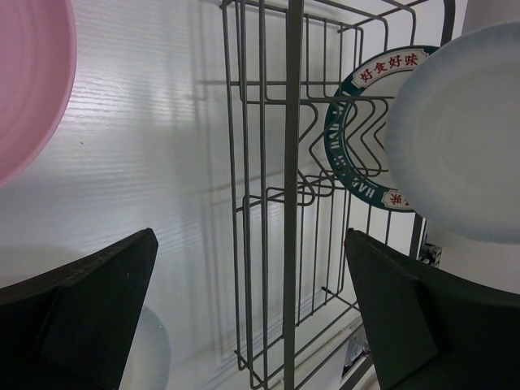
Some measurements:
Do you know how far the fingertips are from the pink plate at pixel (32, 73)? Answer: Around 15.3cm
Does the plain white plate at pixel (463, 138) appear on the left or right relative to the tool tip? Answer: Right
By how much, and which way, is the patterned plate at pixel (357, 138) off to the side of the gripper? Answer: 12.0cm right
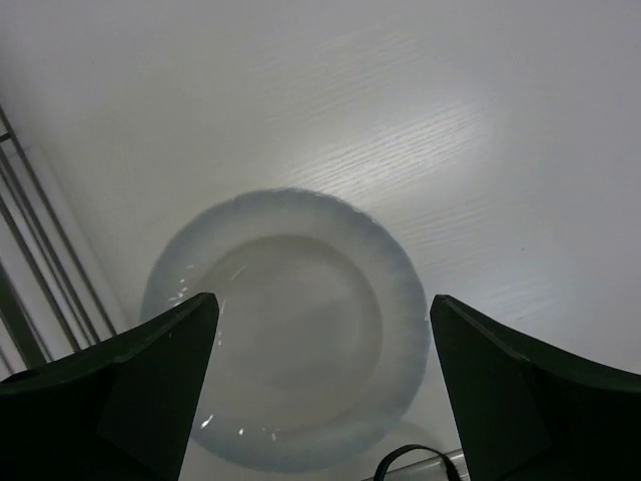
Do you know how far the fingertips are from the white plate at pixel (291, 332)? Answer: Around 13.6cm
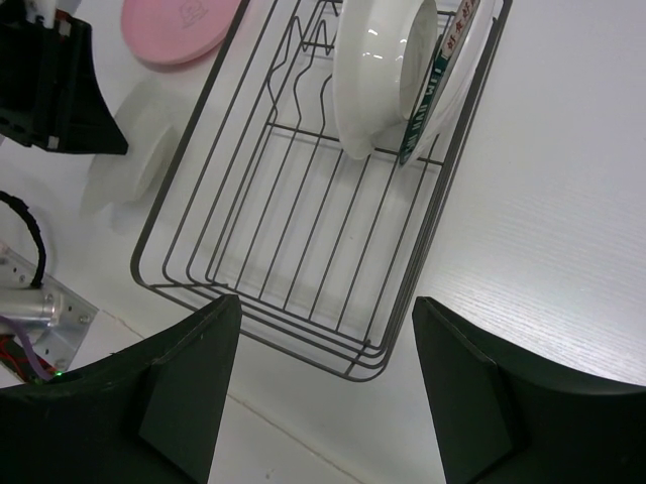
Do you know how far the fingertips are from the rack at pixel (242, 263)? Answer: Around 31.9cm
